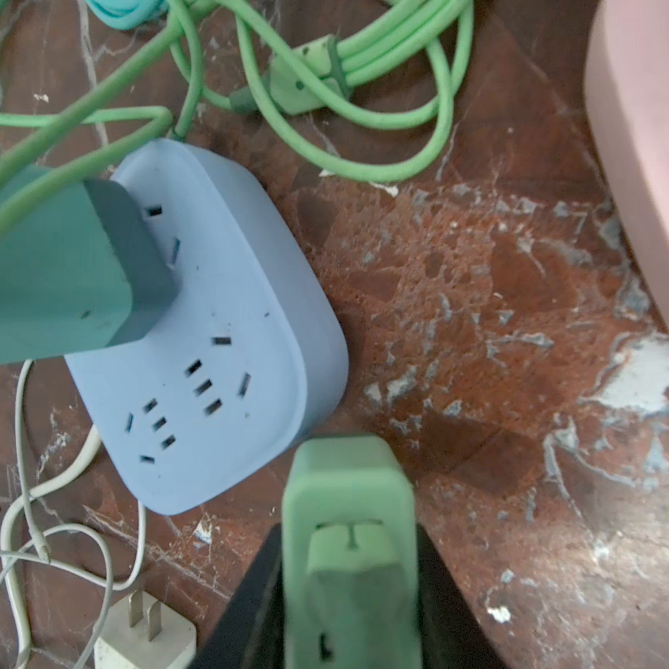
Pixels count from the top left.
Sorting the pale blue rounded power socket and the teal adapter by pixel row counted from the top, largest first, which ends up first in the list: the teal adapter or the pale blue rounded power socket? the pale blue rounded power socket
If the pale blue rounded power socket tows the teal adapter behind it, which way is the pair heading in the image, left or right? right
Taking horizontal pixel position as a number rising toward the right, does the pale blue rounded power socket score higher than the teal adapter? yes
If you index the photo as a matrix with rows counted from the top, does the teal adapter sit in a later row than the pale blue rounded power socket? no
